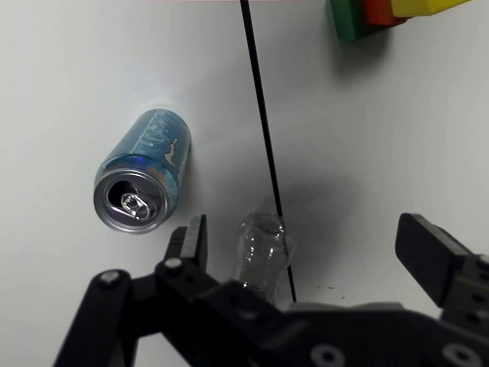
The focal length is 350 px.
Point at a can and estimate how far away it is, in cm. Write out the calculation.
Pixel: (140, 174)
Edge pixels: (103, 161), (181, 178)
Size in pixels = √((181 - 103)² + (178 - 161)²) = 80 px
Actual size ≈ 5.9 cm
Distance from the camera = focal length × actual size / size in pixels = 350 × 5.9 / 80 = 25.8 cm
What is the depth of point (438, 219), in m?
0.470
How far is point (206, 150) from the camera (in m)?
0.416
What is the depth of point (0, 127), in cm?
39.5
